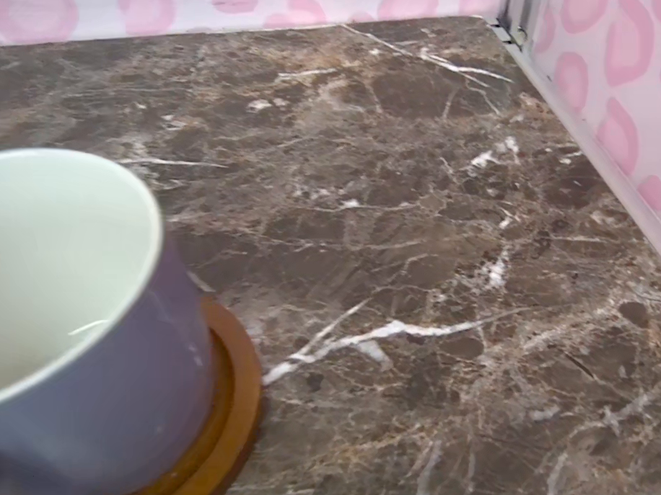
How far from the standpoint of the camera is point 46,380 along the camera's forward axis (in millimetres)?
136

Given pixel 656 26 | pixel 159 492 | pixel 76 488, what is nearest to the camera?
pixel 76 488

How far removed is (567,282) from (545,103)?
165 mm

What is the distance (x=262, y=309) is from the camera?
10.04 inches

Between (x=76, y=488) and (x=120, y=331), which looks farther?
(x=76, y=488)

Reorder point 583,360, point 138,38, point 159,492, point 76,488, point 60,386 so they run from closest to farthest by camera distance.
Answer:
1. point 60,386
2. point 76,488
3. point 159,492
4. point 583,360
5. point 138,38

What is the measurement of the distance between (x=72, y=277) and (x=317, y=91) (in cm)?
21.3

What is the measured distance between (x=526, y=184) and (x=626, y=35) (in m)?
0.170

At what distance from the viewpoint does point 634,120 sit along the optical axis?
35.5 centimetres

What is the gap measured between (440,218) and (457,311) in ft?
0.207

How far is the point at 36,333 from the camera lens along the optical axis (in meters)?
0.224

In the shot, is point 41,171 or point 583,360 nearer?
point 41,171

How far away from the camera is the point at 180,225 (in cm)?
29.5

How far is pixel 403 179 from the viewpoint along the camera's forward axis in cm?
30.9

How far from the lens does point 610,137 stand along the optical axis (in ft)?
1.272

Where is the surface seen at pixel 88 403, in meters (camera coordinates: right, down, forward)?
(-0.062, 0.040, 0.149)

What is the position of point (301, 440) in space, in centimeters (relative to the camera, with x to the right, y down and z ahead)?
(-1.0, 7.7, 21.2)

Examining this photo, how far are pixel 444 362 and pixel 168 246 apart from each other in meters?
0.130

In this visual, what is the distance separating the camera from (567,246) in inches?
10.41

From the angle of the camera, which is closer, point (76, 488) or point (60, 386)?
point (60, 386)

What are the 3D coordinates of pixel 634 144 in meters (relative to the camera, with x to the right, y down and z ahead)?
(0.251, -0.081, 0.359)

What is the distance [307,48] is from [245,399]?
0.932 feet

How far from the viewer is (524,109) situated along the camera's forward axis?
0.350 metres
